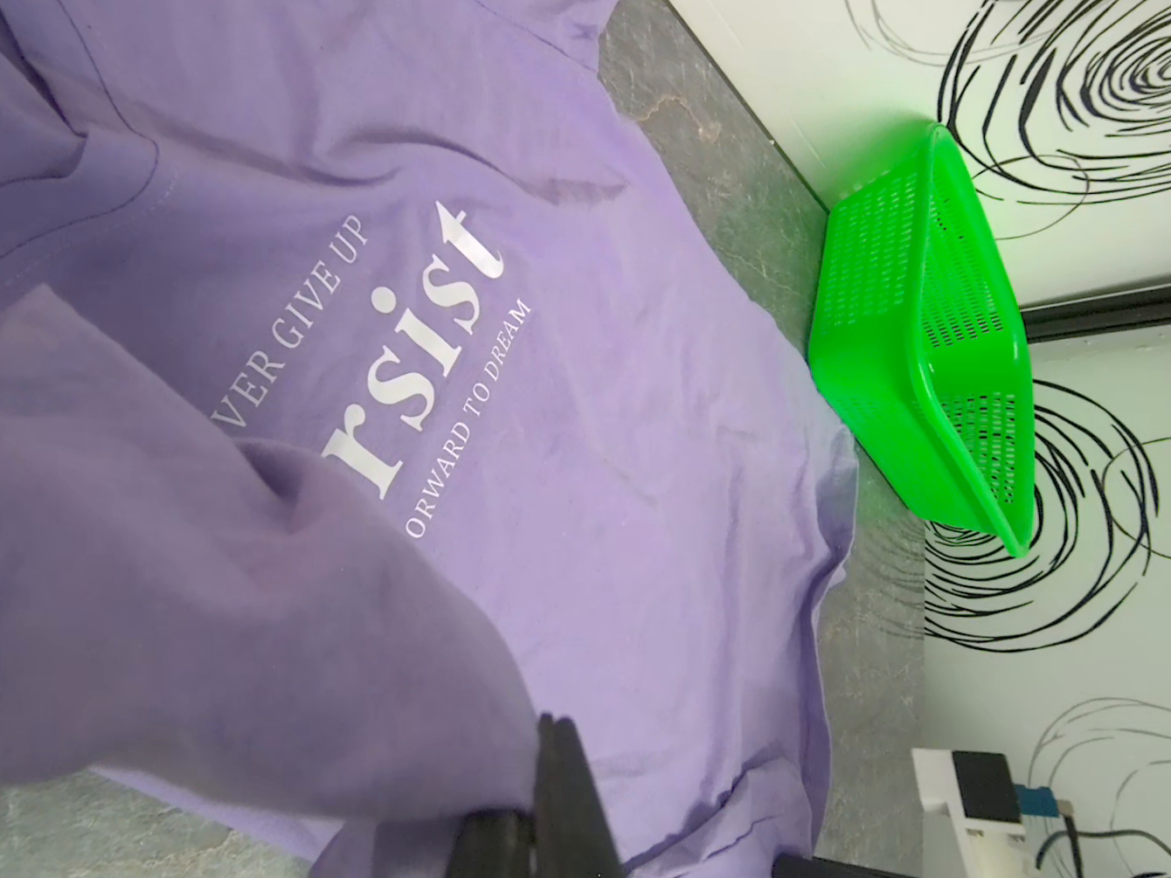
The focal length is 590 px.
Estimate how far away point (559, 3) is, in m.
0.328
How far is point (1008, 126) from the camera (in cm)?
50.7
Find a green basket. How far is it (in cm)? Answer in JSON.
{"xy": [915, 346], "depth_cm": 41.9}
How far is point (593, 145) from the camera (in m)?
0.348
